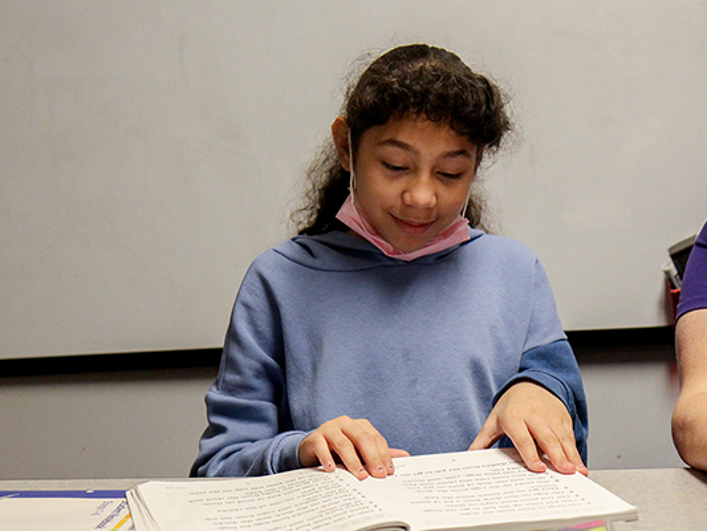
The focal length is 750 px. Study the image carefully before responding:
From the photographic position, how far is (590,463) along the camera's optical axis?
1.75 meters

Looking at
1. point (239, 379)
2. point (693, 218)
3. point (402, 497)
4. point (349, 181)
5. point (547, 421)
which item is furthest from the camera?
point (693, 218)

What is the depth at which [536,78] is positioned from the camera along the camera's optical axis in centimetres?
172

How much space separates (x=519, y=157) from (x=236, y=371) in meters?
0.96

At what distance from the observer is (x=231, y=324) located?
3.62 ft

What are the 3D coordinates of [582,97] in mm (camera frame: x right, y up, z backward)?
(536, 393, -1703)

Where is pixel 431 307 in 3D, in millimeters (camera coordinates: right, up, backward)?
(120, -64, -1137)

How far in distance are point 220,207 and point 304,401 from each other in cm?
83

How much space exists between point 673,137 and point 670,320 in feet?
1.40

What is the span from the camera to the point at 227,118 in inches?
69.9

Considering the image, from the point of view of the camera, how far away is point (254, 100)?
1.77 m

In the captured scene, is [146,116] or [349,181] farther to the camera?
[146,116]

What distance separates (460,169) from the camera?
3.41 ft

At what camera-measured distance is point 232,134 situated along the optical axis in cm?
178

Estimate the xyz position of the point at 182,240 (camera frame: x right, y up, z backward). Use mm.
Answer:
(-397, 57, -1796)

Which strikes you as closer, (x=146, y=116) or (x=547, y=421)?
(x=547, y=421)

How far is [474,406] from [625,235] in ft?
2.75

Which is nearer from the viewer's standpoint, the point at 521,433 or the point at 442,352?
the point at 521,433

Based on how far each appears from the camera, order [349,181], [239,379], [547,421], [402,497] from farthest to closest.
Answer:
[349,181] → [239,379] → [547,421] → [402,497]

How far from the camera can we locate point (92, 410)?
1864 millimetres

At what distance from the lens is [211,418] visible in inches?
40.6

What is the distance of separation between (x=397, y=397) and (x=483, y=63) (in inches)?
38.0

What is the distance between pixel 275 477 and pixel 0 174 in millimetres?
1324
